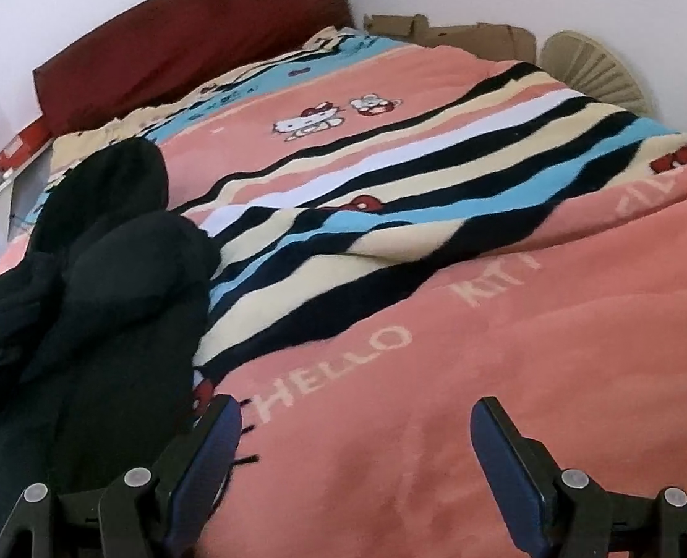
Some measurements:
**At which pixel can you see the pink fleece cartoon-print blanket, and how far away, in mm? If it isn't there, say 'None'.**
column 533, row 374, 187mm

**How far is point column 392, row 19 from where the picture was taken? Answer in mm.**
1128mm

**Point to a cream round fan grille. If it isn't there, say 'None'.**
column 595, row 64

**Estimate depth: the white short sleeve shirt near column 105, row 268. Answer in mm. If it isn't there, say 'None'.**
None

